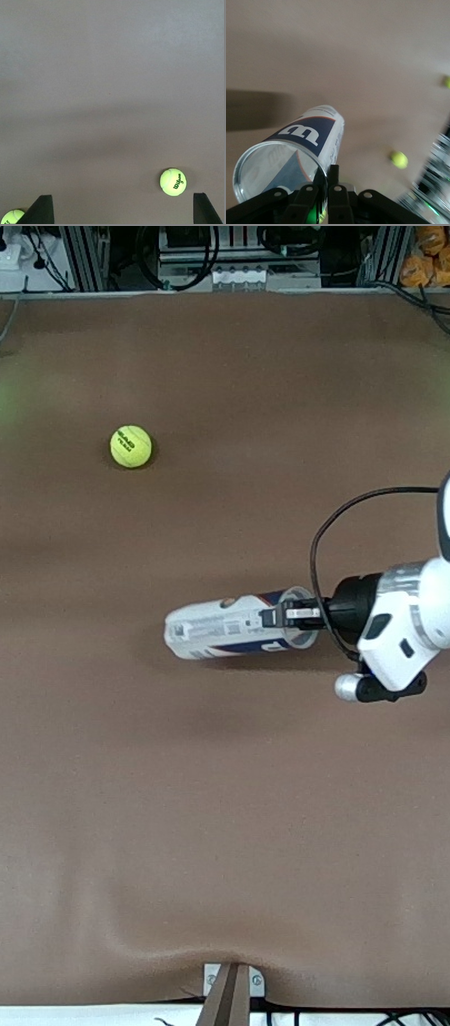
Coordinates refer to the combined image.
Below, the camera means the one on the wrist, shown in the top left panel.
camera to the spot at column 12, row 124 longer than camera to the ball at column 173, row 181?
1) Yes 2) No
1) Yes
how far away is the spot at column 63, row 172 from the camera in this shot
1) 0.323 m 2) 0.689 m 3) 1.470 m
2) 0.689 m
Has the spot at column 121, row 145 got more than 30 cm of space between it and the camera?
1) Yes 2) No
1) Yes
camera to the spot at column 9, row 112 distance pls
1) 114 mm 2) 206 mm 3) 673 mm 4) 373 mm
3) 673 mm
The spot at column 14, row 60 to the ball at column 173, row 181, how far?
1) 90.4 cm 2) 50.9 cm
2) 50.9 cm
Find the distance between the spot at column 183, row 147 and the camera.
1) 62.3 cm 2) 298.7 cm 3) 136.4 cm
1) 62.3 cm
